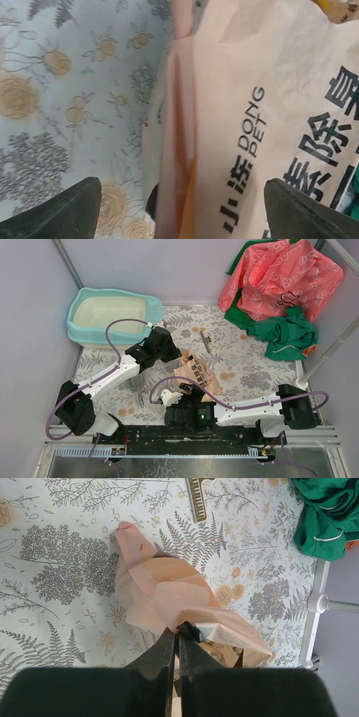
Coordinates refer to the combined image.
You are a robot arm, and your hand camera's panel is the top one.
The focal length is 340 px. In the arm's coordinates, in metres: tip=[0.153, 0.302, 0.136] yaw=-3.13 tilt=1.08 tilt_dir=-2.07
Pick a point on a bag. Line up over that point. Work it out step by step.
Bag: pixel (257, 117)
Spot straight below the gripper: (182, 186)
Gap right in the picture ≈ 0.029 m
Gap up in the picture ≈ 0.031 m
Picture right, in the arm's axes = (cos(yaw), sin(yaw)) = (cos(-3.13), sin(-3.13)) = (-1.000, -0.012)
Picture up, in the arm's axes = (-sin(yaw), cos(yaw)) = (0.012, -1.000)
Move = gap right * picture right + gap up * picture up = 0.029 * (-1.000, -0.012) + 0.031 * (0.012, -1.000) = (-0.029, -0.031) m
New position = tip + move = (0.153, 0.302) + (-0.029, -0.031) = (0.124, 0.271) m
Distance to move = sqrt((-0.029)^2 + (-0.031)^2) = 0.042 m
Lined up before moving (within 0.02 m)? 0.042 >= 0.02, so no
